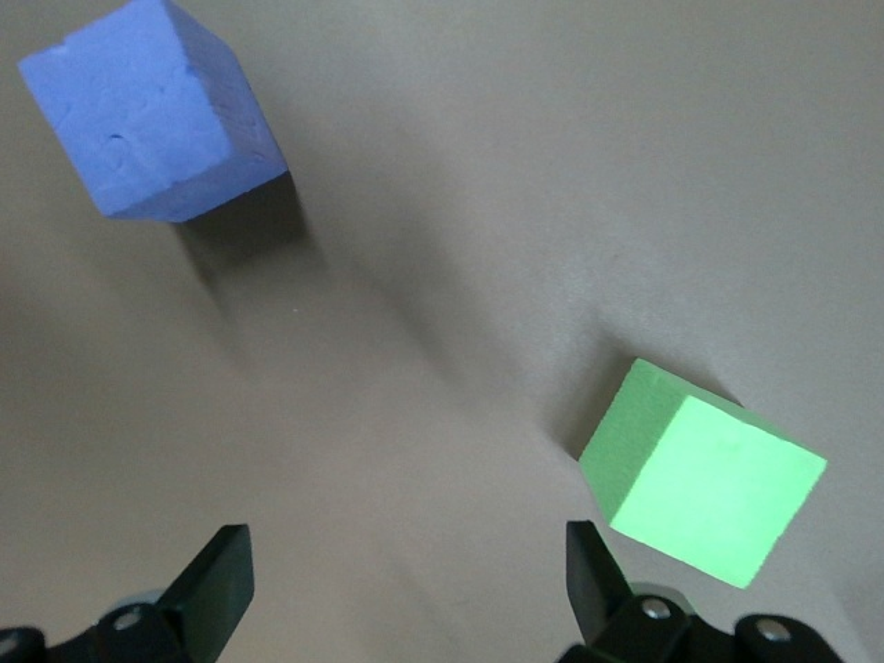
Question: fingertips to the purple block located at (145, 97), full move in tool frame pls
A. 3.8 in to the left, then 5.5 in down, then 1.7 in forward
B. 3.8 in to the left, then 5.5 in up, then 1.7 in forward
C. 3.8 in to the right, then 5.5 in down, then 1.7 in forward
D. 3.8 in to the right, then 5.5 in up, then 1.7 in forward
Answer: B

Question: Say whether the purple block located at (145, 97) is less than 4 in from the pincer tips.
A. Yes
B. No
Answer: B

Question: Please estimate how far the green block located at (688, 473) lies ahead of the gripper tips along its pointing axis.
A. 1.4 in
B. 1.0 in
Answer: A

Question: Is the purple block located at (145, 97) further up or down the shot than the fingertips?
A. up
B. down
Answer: A

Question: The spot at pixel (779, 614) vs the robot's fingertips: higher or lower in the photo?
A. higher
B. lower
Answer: B

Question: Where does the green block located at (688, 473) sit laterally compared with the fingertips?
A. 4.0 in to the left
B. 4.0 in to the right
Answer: B

